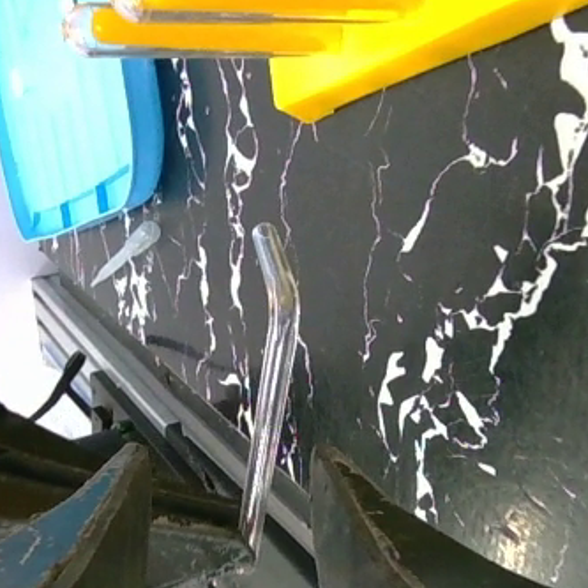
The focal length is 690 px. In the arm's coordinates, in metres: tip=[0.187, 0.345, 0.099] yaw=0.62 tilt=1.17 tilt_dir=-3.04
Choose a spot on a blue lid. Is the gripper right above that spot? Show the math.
Blue lid: pixel (76, 120)
Where the gripper would land: (517, 394)
Gap right in the image ≈ -0.341 m
Gap up in the image ≈ 0.057 m
Image right, in the arm's axes = (cos(yaw), sin(yaw)) = (cos(0.62), sin(0.62)) = (0.814, 0.581)
Image up, in the arm's axes = (-sin(yaw), cos(yaw)) = (-0.581, 0.814)
Move = gap right * image right + gap up * image up = -0.341 * (0.814, 0.581) + 0.057 * (-0.581, 0.814) = (-0.311, -0.152) m
Goal = tip + move = (0.187, 0.345) + (-0.311, -0.152) = (-0.124, 0.193) m
Distance to move = sqrt((-0.311)^2 + (-0.152)^2) = 0.346 m
Lined up (within 0.02 m)? 0.346 >= 0.02, so no
